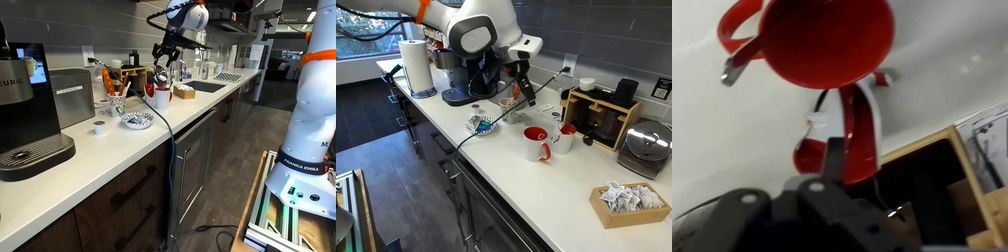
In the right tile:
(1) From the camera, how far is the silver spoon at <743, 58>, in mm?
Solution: 277
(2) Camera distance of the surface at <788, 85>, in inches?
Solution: 17.1
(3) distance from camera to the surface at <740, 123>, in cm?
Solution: 46.7
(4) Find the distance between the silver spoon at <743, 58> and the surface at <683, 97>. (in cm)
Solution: 18.2
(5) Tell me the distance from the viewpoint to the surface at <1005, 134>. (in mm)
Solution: 526
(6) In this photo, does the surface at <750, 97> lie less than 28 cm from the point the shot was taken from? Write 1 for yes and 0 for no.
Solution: 0
